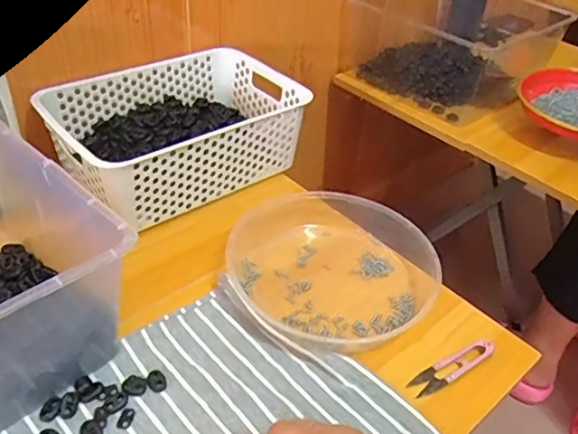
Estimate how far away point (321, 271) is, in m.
0.588
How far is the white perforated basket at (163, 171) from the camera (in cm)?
72.9
